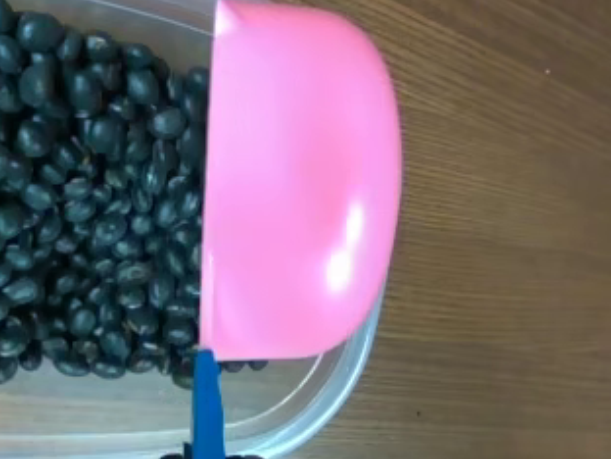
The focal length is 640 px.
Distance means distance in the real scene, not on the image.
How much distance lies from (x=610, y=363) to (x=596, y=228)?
8.5 cm

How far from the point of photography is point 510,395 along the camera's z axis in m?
0.344

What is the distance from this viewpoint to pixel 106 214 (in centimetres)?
16.6

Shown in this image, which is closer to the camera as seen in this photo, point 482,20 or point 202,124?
point 202,124

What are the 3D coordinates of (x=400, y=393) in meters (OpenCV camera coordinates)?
(0.042, 0.076, 0.299)

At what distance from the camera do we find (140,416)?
0.223 meters

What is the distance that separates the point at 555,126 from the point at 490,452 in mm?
168

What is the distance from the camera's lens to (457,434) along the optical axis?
0.326 meters

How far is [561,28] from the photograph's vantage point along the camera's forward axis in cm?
32.5

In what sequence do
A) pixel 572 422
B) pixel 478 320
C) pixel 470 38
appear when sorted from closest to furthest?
pixel 470 38 → pixel 478 320 → pixel 572 422

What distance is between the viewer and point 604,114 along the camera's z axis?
1.160 ft

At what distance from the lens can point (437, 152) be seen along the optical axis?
0.292 meters

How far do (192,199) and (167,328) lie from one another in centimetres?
4.1

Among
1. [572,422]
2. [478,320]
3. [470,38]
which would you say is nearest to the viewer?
[470,38]

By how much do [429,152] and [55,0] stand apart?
188 mm

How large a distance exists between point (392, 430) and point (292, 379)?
0.136 meters

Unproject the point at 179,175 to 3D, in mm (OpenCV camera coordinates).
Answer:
(-35, -15, 169)

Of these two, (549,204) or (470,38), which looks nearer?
(470,38)

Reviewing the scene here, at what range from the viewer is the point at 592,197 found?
35.8 cm

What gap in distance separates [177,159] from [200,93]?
0.75 inches

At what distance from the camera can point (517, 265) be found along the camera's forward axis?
333 millimetres

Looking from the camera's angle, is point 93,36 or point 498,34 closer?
point 93,36

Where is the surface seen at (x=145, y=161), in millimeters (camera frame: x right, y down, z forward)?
(-42, -18, 164)
